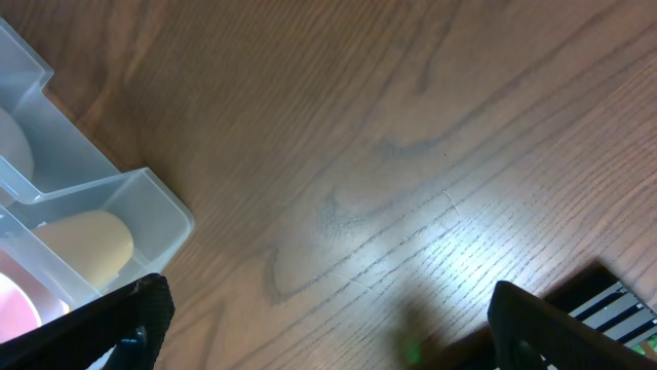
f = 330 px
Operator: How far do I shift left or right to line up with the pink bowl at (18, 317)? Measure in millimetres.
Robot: 190mm to the left.
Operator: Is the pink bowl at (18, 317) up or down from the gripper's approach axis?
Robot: Down.
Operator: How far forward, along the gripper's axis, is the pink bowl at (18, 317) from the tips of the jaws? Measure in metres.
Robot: 0.078m.
